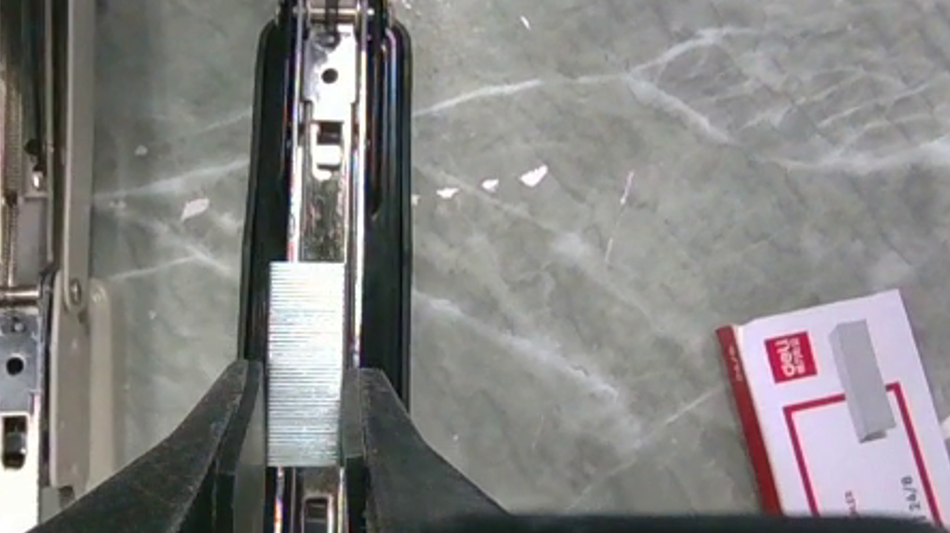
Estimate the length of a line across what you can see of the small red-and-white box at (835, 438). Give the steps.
True size ≈ 4.2 cm
Endpoints: (751, 462), (936, 411)
Size in the image = √((936 − 751)² + (462 − 411)²) = 192 px
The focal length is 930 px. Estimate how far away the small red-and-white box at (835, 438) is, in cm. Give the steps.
Depth = focal length × true size / size in the image = 930 × 4.2 / 192 = 20.3 cm
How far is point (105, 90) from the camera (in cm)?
23.2
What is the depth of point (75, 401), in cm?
20.1
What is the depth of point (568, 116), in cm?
22.7
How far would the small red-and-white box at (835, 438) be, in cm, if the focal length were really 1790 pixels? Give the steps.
Depth = focal length × true size / size in the image = 1790 × 4.2 / 192 = 39.2 cm
